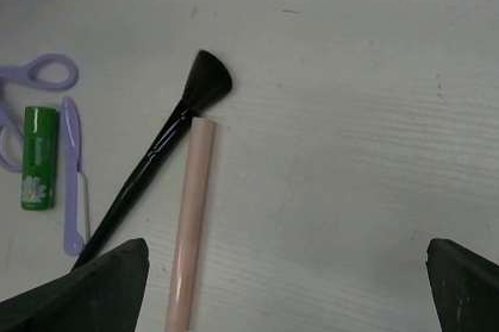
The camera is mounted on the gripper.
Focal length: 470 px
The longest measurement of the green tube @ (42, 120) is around 7 cm.
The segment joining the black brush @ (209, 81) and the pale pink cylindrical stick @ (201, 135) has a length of 3 cm.
